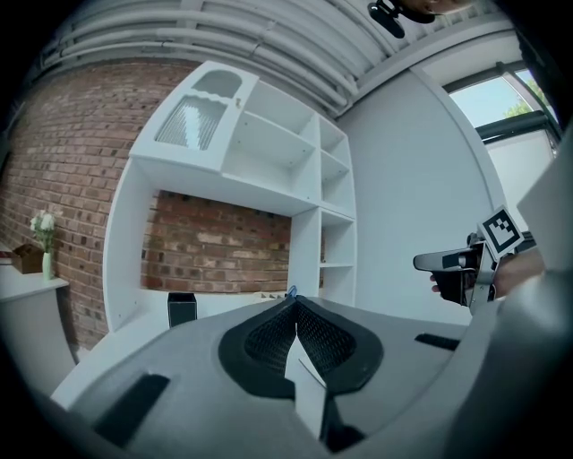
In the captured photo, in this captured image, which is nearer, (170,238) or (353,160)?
(170,238)

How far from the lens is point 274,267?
0.742 m

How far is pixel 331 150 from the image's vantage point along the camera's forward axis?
92.2cm

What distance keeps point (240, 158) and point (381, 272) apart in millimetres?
1130

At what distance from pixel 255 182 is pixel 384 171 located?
992mm

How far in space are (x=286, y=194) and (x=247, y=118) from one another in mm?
372

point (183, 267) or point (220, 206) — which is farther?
point (220, 206)

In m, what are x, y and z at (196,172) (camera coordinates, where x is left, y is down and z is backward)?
(0.282, -0.172, -0.346)

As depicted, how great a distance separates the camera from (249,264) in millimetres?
673

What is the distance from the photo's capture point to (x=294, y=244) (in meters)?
0.694

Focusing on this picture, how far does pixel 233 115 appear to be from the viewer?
0.383 meters

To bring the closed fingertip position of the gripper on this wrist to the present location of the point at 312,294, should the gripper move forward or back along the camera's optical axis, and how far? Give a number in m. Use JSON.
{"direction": "forward", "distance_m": 0.405}

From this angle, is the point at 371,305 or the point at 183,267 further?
the point at 371,305

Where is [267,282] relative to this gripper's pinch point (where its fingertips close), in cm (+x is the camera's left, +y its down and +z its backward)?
(13.1, 24.2, -59.8)

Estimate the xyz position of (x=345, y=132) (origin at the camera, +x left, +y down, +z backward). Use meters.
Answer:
(-0.612, -1.071, -1.247)

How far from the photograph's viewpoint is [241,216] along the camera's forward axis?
68.2cm

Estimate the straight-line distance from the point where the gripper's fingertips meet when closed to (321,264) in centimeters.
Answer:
45.6

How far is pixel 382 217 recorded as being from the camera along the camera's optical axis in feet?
2.823

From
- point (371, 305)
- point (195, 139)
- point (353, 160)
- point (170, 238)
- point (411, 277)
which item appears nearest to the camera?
point (195, 139)

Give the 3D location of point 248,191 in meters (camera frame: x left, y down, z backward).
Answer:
(0.150, -0.138, -0.472)

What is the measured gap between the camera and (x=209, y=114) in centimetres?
34.0

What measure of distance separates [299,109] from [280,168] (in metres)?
0.391

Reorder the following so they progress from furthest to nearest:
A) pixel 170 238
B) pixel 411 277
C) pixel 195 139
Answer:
pixel 411 277 → pixel 170 238 → pixel 195 139

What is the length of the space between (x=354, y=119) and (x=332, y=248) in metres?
1.404

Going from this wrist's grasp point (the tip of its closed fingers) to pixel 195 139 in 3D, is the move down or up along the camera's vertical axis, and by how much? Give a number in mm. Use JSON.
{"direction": "up", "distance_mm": 325}

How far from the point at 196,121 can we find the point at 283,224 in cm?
64.3

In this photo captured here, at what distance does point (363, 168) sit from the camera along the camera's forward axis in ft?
3.385
